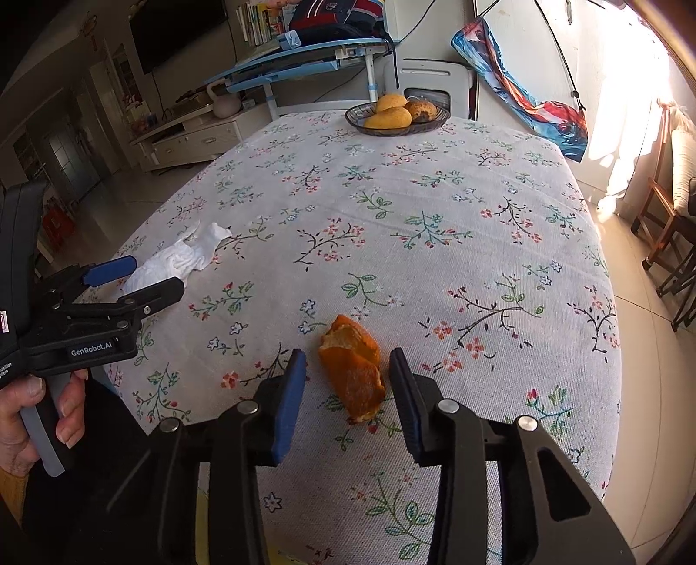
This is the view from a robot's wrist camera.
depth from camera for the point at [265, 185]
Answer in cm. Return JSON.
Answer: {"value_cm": 26}
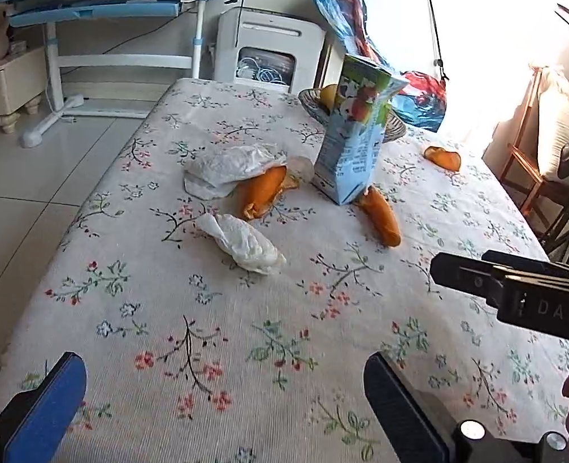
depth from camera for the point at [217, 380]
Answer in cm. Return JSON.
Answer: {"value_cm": 16}
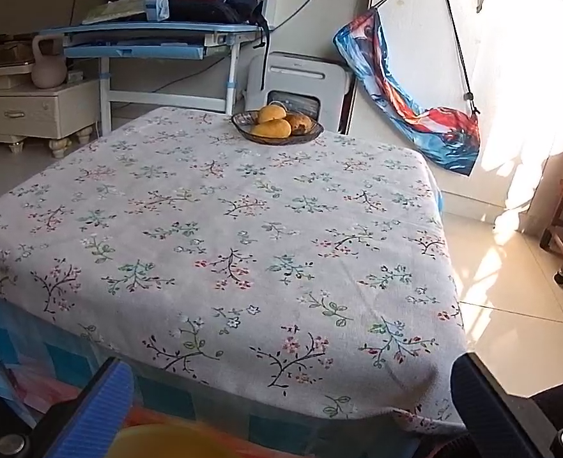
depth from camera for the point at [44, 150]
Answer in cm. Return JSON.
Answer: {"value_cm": 159}
